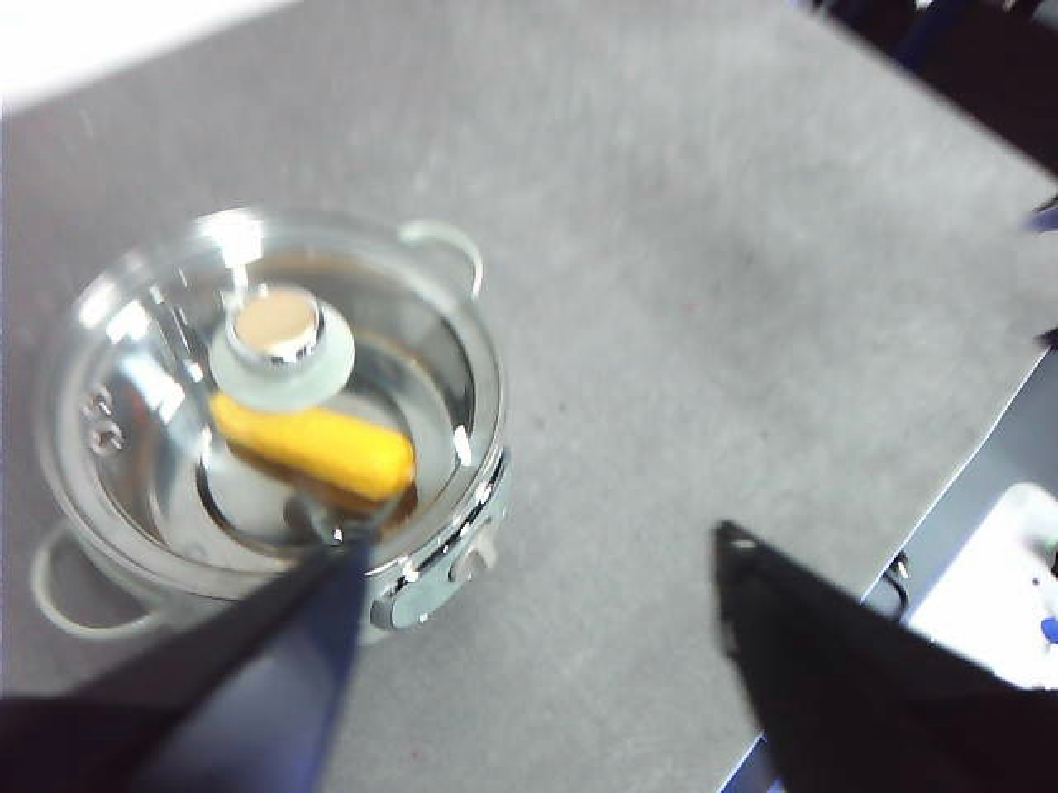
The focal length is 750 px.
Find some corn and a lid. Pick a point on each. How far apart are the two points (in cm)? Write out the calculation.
Corn: pixel (313, 448), depth ≈ 46.5 cm
Lid: pixel (126, 382), depth ≈ 42.1 cm
Difference across the image ≈ 9.9 cm
Depth difference = 46.5 − 42.1 = 4.4 cm
Distance = √(difference across the image² + depth difference²) = √(9.9² + 4.4²) = 10.8 cm
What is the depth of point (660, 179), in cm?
73.1
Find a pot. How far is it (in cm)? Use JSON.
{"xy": [438, 569], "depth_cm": 40.7}
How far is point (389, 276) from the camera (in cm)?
47.1
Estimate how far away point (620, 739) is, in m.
0.474
